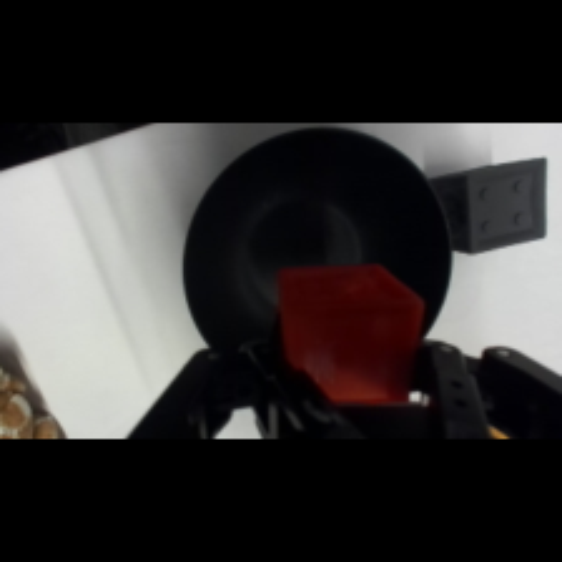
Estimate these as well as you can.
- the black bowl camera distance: 9.8 in
